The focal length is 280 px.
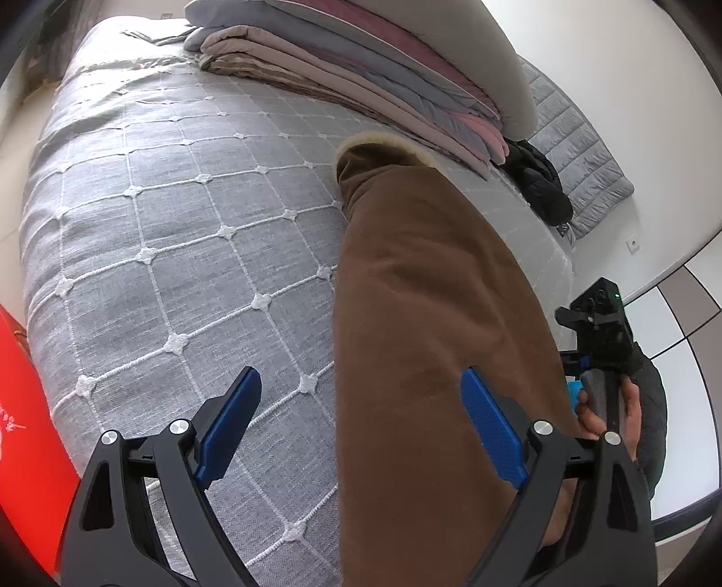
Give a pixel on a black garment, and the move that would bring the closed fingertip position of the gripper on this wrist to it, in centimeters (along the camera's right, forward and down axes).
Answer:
(542,185), offset (83.0, 86.0, -53.4)

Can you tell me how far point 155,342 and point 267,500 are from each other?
126 millimetres

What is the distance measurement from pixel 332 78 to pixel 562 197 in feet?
3.723

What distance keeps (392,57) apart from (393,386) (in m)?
0.659

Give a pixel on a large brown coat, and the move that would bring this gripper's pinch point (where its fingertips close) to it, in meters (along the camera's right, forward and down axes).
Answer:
(433, 325), offset (0.050, 0.049, -0.015)

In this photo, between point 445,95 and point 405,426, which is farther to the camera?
point 445,95

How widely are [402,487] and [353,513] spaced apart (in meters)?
0.033

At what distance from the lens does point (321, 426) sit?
0.608 ft

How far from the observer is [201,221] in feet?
0.690

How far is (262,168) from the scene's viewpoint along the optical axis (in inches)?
11.26

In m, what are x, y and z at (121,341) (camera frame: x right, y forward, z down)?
(-0.155, 0.130, 0.029)

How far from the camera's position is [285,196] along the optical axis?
284 millimetres

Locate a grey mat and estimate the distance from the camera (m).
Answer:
(582,181), 1.231 m

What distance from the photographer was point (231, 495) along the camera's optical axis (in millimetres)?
124

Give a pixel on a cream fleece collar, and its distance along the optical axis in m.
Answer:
(406, 145), 0.287 m

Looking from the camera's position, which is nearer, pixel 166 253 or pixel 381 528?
pixel 381 528

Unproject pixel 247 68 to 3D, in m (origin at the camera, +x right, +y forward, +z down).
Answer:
(-0.219, 0.376, -0.445)

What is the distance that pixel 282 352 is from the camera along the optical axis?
200 mm

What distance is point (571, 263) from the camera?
1.059 m

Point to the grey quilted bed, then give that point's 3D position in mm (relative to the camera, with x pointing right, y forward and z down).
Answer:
[181,253], at (-140, 186, -33)

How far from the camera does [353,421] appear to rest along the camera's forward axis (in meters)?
0.148

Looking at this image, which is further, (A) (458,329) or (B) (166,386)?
(A) (458,329)
